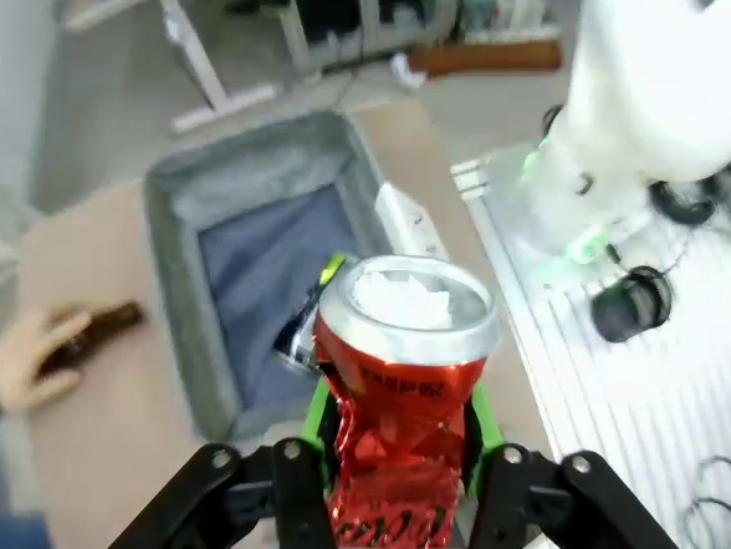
### Depth estimate for the red can at (400, 384), please.
Approx. 4.2 inches

### Verify: the surface at (332, 50) has smaller depth from the camera than the basket at (189, 222).
No

### What is the distance between the camera and the surface at (632, 65)?
Approx. 11.2 inches

### Judge whether the surface at (91, 135) lies more than 88 inches away from the camera.
No

### Ranking the surface at (146, 395) and the surface at (722, 137) by distance from the camera, which comes out farther?
The surface at (146, 395)

### Depth reading at the surface at (223, 171)?
Approx. 18.1 inches

